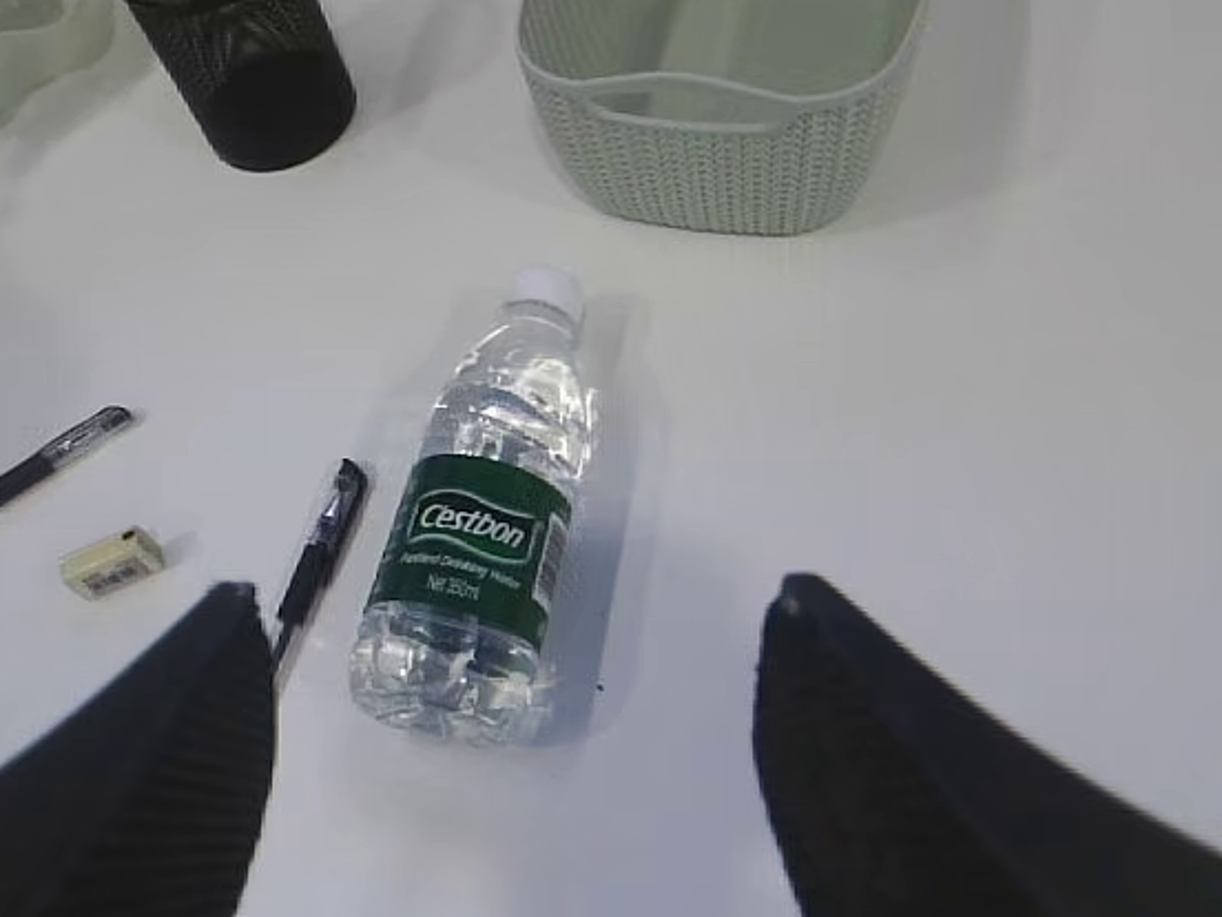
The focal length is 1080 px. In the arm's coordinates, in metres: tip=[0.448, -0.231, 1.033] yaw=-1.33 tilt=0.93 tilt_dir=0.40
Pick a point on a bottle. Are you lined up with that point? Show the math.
Bottle: at (465, 579)
Where the gripper would land if it went straight down: (661, 839)
Offset right in the picture: about -0.052 m
Offset up in the picture: about 0.073 m
Picture right, in the arm's axes = (cos(yaw), sin(yaw)) = (cos(-1.33), sin(-1.33)) = (0.238, -0.971)
Picture up, in the arm's axes = (-sin(yaw), cos(yaw)) = (0.971, 0.238)
Move = offset right * picture right + offset up * picture up = -0.052 * (0.238, -0.971) + 0.073 * (0.971, 0.238) = (0.059, 0.068) m
Target = tip + move = (0.448, -0.231) + (0.059, 0.068) = (0.507, -0.163) m
Length of the move = sqrt(0.059^2 + 0.068^2) = 0.090 m
Lined up (within 0.02 m)? 0.090 >= 0.02, so no
